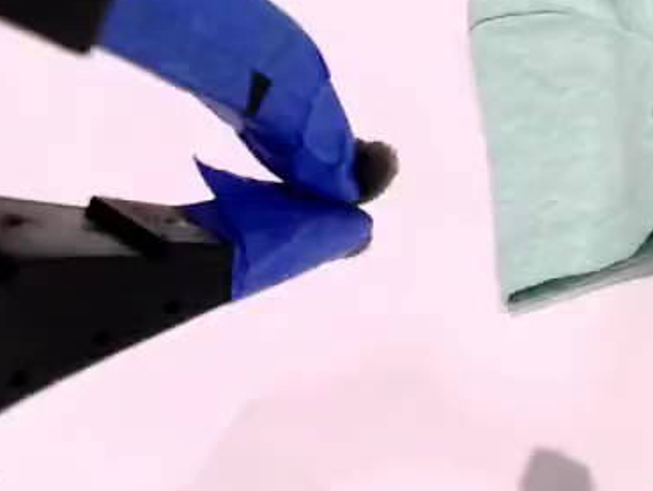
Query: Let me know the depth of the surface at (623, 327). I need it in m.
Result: That's 0.159m.
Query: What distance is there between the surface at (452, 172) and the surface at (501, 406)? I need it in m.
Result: They're about 0.074m apart.
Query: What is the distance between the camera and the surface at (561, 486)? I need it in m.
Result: I'd say 0.159m.
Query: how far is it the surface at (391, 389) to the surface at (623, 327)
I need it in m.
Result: It comes to 0.065m.
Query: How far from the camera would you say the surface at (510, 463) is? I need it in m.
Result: It's 0.169m away.
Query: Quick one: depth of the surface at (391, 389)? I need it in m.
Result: It's roughly 0.199m from the lens.
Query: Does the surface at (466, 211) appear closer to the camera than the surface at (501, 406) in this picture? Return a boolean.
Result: False
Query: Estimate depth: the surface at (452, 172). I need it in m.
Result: It's about 0.210m away.
